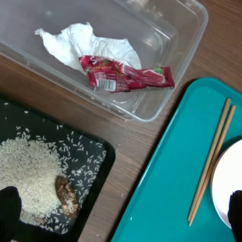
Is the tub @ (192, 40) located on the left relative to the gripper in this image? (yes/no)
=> No
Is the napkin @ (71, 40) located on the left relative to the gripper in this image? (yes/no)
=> Yes
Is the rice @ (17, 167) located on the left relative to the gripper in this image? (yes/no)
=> Yes
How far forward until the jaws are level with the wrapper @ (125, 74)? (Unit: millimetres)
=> I'd say 220 millimetres.
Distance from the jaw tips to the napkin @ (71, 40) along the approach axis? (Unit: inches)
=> Looks like 10.6 inches.
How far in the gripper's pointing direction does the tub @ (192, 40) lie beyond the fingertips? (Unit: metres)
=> Close to 0.251 metres.
